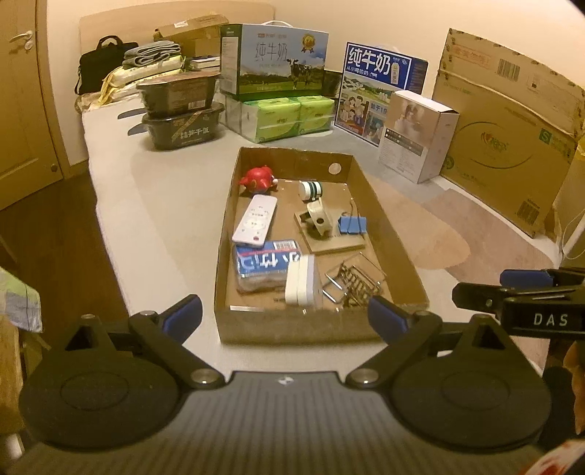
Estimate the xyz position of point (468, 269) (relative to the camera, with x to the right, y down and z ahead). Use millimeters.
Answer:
(301, 62, 374)

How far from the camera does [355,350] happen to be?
26.8 centimetres

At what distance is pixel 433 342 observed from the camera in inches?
3.10

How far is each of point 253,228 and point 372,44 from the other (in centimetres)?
139.2

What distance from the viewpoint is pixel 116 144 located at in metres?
0.611

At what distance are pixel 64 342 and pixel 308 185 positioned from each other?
418 mm

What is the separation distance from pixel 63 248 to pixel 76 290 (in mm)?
285

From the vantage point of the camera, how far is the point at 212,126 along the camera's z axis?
0.618m

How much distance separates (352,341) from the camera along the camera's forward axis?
10.76 inches

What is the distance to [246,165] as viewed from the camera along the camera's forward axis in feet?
1.597

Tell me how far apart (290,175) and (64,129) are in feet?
5.053

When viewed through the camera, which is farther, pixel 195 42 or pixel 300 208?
pixel 195 42

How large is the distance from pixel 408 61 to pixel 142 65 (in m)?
1.021

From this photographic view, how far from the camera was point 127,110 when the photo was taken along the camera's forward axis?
0.819 m

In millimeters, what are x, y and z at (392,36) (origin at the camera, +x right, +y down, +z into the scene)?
(546, -996, 1052)

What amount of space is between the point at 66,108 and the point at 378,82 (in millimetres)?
1604

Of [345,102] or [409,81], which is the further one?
[345,102]

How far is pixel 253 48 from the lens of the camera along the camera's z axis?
20.82 inches

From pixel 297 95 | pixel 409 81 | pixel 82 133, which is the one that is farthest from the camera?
pixel 82 133

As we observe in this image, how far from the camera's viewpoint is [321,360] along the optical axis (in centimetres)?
25.8

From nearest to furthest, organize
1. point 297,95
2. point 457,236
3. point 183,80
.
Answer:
point 457,236, point 183,80, point 297,95

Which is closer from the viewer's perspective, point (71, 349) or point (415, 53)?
point (71, 349)

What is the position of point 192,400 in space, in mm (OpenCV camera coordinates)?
(-21, 38, 50)
